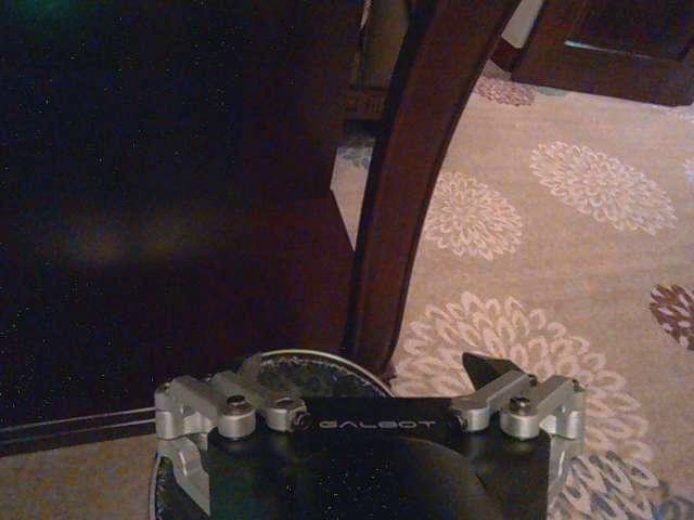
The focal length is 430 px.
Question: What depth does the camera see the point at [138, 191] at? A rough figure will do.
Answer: Around 71 centimetres

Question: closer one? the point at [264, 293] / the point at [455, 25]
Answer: The point at [455, 25]

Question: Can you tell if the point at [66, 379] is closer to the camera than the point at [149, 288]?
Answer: Yes

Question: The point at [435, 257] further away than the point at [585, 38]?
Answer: No

